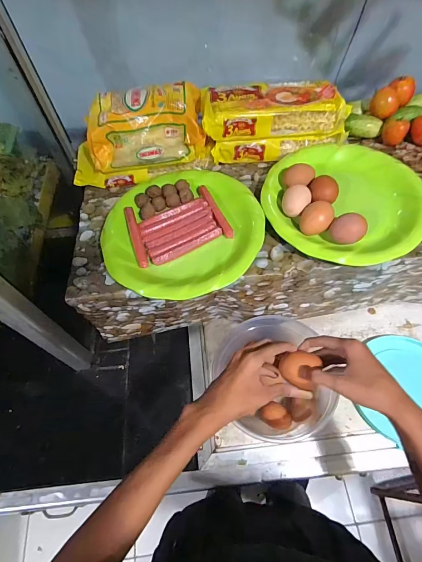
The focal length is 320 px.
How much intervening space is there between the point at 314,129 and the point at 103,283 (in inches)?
16.84

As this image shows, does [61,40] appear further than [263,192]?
Yes

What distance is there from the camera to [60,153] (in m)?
0.61

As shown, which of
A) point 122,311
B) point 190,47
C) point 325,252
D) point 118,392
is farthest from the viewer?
point 190,47

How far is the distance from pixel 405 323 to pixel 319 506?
0.96m

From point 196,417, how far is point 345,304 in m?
0.36

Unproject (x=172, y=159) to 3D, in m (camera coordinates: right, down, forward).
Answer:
(-0.065, -0.205, 0.533)

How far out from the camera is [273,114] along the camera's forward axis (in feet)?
1.64

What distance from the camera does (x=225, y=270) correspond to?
0.43m

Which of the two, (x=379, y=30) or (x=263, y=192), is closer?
(x=263, y=192)

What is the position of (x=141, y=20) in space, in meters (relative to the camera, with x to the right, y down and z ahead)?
(-0.134, -0.505, 0.613)

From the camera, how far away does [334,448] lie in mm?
535

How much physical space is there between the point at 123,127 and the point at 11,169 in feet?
0.56

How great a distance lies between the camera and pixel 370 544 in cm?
113.0

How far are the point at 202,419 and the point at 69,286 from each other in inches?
10.55

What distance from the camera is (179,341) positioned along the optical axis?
64.5cm

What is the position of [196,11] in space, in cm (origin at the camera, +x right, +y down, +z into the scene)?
(-2.9, -54.5, 64.0)

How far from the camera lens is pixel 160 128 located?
0.50 meters

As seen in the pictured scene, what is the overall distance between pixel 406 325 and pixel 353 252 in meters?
0.29

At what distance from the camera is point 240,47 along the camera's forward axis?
704 millimetres

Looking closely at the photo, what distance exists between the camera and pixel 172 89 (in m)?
0.51

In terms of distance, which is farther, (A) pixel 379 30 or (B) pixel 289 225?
(A) pixel 379 30

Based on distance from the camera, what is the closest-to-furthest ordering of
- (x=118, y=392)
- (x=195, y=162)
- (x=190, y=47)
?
(x=195, y=162), (x=118, y=392), (x=190, y=47)
